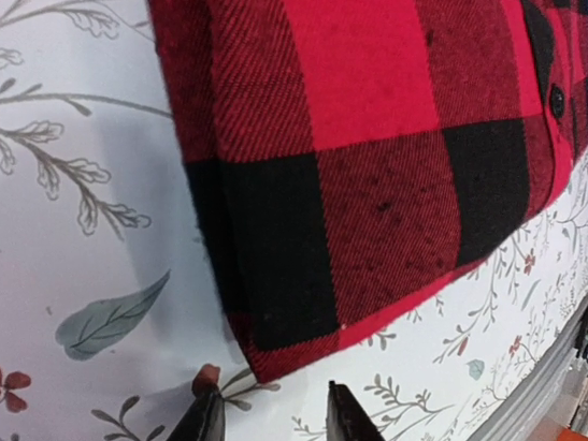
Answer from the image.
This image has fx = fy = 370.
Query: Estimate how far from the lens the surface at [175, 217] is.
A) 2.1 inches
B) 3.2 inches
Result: B
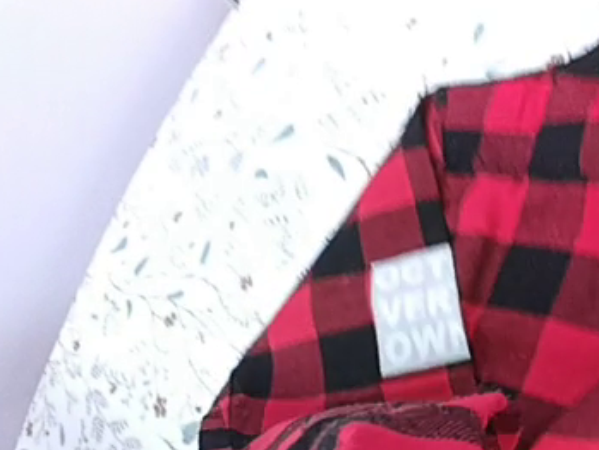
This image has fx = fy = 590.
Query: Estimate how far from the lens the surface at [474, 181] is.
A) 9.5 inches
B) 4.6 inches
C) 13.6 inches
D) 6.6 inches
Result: C
